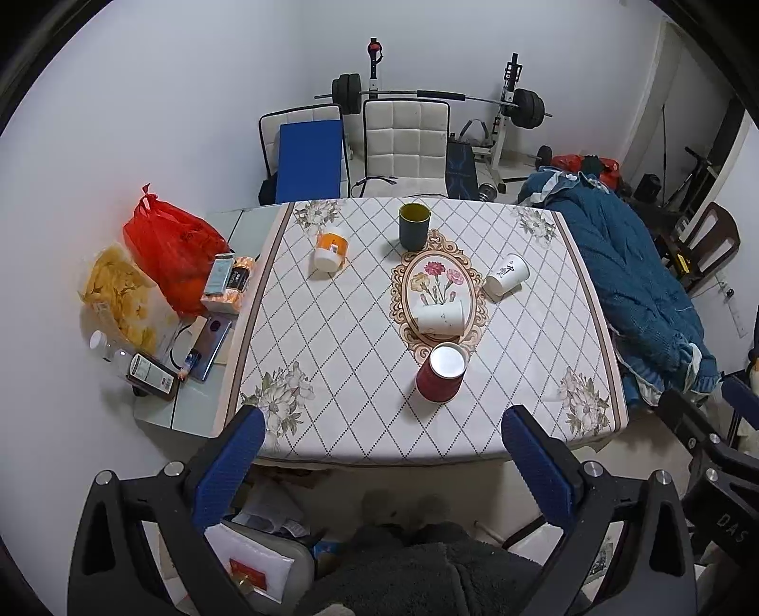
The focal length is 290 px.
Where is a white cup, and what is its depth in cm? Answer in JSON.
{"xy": [512, 272], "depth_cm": 59.5}
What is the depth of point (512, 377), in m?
0.541
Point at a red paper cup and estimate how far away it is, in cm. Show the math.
Location: (441, 373)
Edge pixels: (424, 362), (461, 381)
Size in pixels = sqrt((461 - 424)^2 + (381 - 362)^2) = 42 px
Actual size: about 6.8 cm
Distance from the camera = focal length * actual size / size in pixels = 290 * 6.8 / 42 = 47.0 cm
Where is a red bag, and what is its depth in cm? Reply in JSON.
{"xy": [175, 247], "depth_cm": 54.4}
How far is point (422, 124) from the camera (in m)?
1.130
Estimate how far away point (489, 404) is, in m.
0.516
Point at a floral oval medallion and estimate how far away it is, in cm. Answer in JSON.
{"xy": [439, 275], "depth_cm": 66.7}
